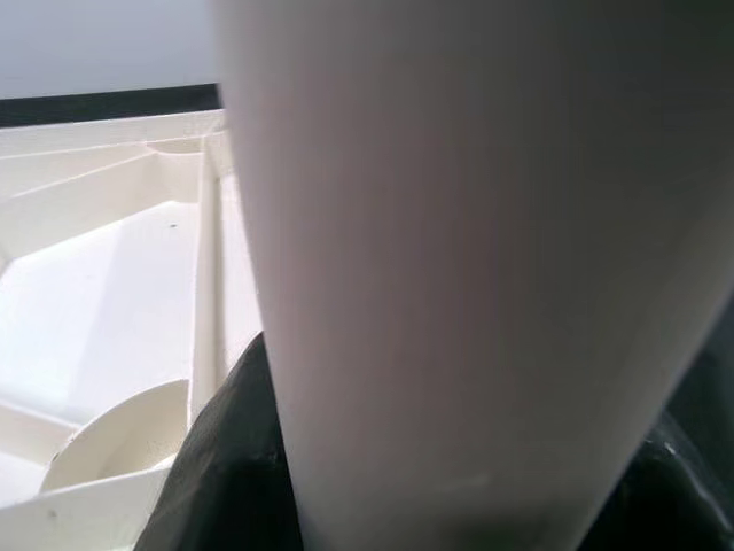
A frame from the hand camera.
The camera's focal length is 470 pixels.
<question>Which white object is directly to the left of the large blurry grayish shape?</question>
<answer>The white molded piece with raised walls</answer>
<question>For this image, determine the depth of the point at pixel (x=459, y=230).</question>
<answer>~4.5 cm</answer>
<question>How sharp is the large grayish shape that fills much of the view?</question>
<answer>It is blurry and out of focus.</answer>
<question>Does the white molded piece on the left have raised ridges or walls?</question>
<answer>Yes, it does</answer>
<question>What's the depth of the point at (x=359, y=354) in this frame?</question>
<answer>~5.5 cm</answer>
<question>Is it the point at (x=518, y=98) or the point at (x=289, y=462) that's farther from the camera?</question>
<answer>the point at (x=289, y=462)</answer>
